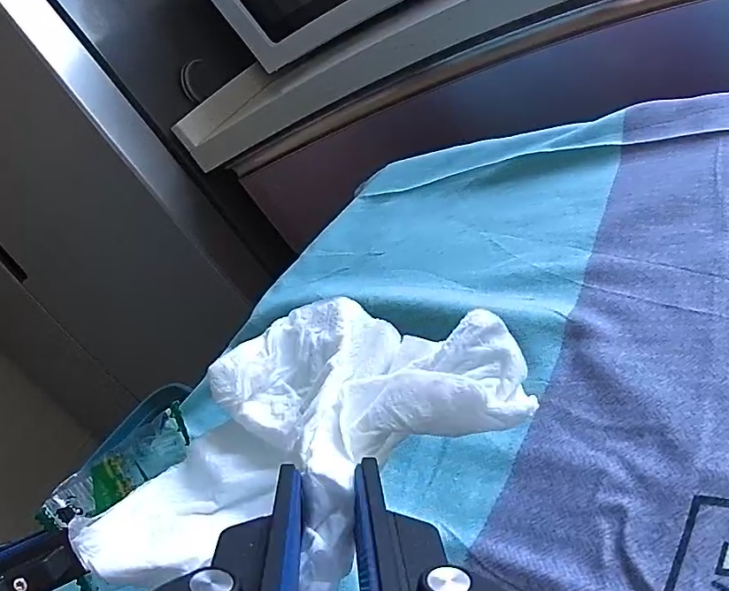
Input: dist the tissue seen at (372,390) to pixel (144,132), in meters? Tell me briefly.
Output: The direct distance between the tissue seen at (372,390) and pixel (144,132) works out to 0.660 m.
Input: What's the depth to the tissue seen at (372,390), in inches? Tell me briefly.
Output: The estimated depth of the tissue seen at (372,390) from the camera is 5.1 in.
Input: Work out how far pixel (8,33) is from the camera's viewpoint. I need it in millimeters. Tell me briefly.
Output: The distance between the lens and pixel (8,33) is 535 mm.
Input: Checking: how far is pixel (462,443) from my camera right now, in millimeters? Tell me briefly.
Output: The distance from the camera to pixel (462,443) is 194 mm.
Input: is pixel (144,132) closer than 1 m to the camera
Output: Yep.
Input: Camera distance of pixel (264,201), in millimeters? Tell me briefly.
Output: Along the camera's viewing axis, pixel (264,201) is 734 mm out.
